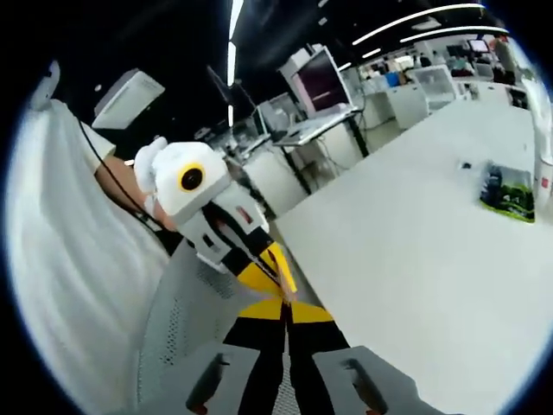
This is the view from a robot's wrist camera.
How far is the monitor at 324,82 from where the picture was taken? In this image, the depth of the monitor at 324,82 is roughly 0.52 metres.
between pixel 371,91 and pixel 385,125 which is further from camera Of pixel 371,91 and pixel 385,125, the camera is farther from pixel 385,125.
camera to pixel 172,135 distance pls The z-distance from the camera to pixel 172,135 is 3.09 metres.
Distance of pixel 314,287 from the lens? The range from the camera to pixel 314,287 is 0.24 metres.
What's the distance from my viewpoint to pixel 224,133? Looking through the camera, pixel 224,133 is about 4.18 metres away.
From the camera, how far is pixel 371,213? Looking through the camera, pixel 371,213 is about 0.29 metres away.
